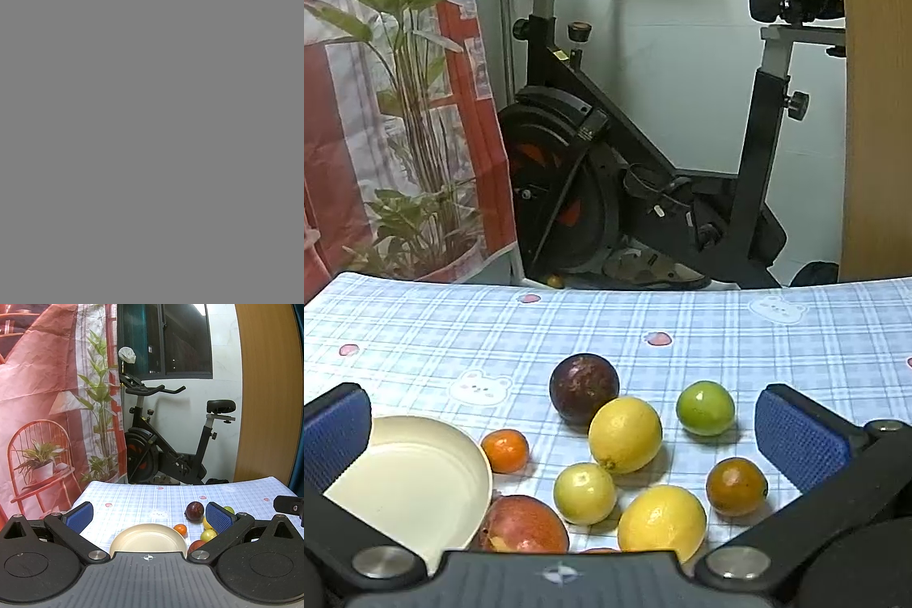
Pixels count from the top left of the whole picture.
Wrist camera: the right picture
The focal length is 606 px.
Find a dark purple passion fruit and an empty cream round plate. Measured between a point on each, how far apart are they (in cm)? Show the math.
Dark purple passion fruit: pixel (583, 391), depth ~ 48.8 cm
Empty cream round plate: pixel (411, 484), depth ~ 46.4 cm
Difference in the image plane ~ 16.3 cm
Depth difference = 48.8 - 46.4 = 2.4 cm
Straight-line distance = sqrt(difference in the image plane**2 + depth difference**2) = sqrt(16.3**2 + 2.4**2) = 16.5 cm
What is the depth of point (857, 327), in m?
0.562
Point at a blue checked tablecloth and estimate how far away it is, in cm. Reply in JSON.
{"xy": [848, 354], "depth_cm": 53.0}
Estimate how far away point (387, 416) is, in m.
0.512
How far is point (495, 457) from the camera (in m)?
0.459
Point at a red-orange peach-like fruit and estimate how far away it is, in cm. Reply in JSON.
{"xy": [525, 524], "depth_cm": 35.5}
